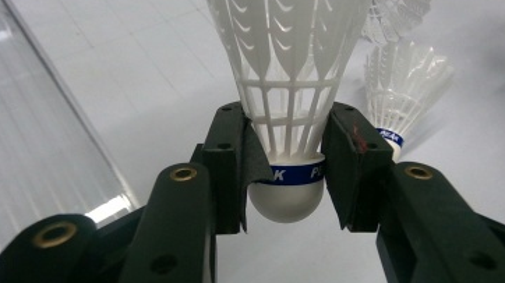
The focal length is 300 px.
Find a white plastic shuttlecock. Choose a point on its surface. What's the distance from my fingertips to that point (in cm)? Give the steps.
Where the fingertips would meet: pixel (283, 133), depth ≈ 10.8 cm
White plastic shuttlecock: pixel (409, 73), depth ≈ 19.7 cm
Forward = object depth - fingertip depth = 19.7 - 10.8 = 8.9 cm
Right of the fingertips ≈ 8.6 cm
Down from the fingertips ≈ -4.3 cm
Straight-line distance = √(forward² + right² + down²) = √(8.9² + 8.6² + (-4.3)²) = 13.1 cm
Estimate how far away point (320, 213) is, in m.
0.19
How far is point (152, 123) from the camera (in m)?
0.20
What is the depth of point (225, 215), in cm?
8.0
